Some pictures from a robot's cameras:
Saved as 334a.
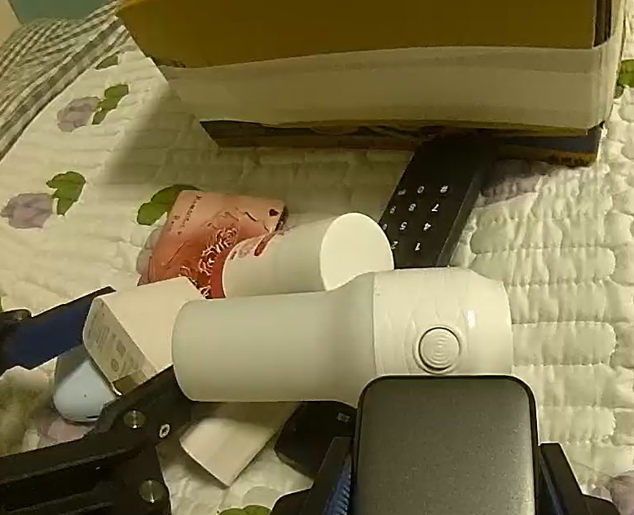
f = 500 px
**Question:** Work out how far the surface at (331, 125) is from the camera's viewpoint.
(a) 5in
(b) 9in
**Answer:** b

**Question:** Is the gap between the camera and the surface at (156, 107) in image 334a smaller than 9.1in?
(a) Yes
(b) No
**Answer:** b

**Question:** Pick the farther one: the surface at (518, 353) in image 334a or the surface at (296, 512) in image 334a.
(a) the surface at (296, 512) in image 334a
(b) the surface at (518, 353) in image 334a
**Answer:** b

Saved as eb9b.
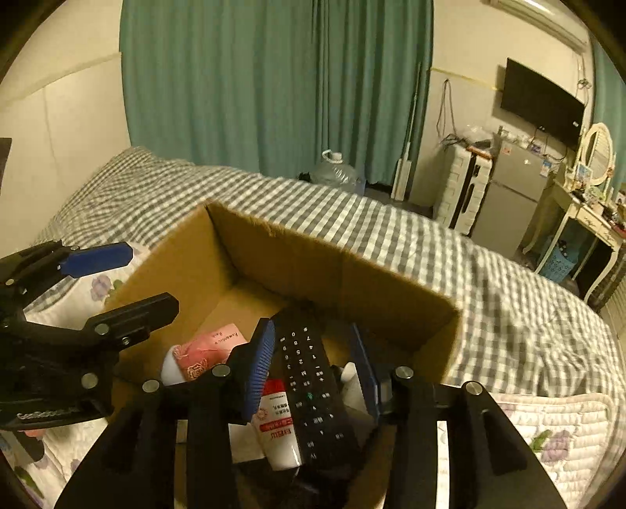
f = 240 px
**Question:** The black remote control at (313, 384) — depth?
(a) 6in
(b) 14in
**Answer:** a

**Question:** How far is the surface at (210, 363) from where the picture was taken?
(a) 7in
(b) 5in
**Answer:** a

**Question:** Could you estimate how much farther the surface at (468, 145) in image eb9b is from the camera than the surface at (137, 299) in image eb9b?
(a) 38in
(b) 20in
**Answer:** a

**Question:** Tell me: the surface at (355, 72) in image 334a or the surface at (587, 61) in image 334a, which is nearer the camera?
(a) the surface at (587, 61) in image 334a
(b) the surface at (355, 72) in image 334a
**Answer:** a

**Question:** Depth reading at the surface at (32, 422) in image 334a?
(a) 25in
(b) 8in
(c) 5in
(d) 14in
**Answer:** b

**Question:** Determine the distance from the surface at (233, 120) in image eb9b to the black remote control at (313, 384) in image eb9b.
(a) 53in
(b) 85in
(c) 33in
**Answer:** a

